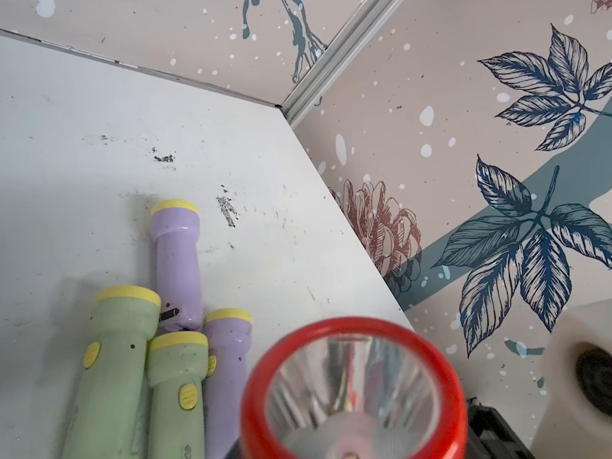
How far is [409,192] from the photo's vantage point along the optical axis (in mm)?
661

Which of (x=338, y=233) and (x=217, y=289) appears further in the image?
(x=338, y=233)

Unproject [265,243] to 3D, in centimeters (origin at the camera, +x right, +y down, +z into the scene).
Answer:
(-5.3, 1.9, 47.1)

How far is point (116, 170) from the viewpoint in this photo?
14.94 inches

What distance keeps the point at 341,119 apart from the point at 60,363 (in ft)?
2.067

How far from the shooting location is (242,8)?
543 mm

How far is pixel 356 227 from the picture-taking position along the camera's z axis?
0.748 meters

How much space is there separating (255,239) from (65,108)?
238 mm

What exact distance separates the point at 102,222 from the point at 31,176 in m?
0.062

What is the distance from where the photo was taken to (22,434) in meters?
0.225

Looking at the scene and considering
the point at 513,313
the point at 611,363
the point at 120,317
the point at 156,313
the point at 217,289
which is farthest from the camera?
the point at 513,313

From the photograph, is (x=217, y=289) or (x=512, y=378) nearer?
(x=217, y=289)

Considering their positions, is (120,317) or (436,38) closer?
(120,317)

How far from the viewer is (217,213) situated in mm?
441

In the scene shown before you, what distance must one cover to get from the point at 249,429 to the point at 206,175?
43.5cm

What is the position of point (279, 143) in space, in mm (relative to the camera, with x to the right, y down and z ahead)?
(-46, -157, 654)

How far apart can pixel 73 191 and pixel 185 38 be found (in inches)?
12.28

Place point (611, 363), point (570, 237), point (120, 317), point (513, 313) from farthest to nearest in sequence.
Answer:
point (513, 313)
point (570, 237)
point (120, 317)
point (611, 363)

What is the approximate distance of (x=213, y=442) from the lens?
257mm

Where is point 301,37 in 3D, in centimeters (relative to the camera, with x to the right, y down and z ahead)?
(-0.3, -34.6, 64.6)

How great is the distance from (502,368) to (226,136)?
2.139 ft

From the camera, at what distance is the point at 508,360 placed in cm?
58.8

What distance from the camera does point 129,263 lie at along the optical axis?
332mm
